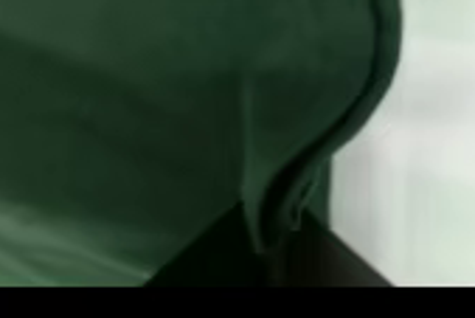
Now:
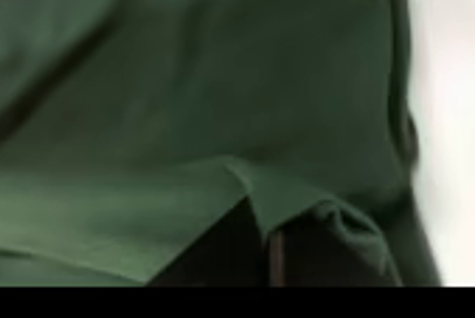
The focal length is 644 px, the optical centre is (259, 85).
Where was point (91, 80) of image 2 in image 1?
out of view
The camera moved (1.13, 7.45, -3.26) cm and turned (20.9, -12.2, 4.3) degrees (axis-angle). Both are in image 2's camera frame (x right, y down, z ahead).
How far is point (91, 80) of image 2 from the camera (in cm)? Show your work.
In image 1: out of view, so can't triangulate
Estimated depth ≈ 26.3 cm
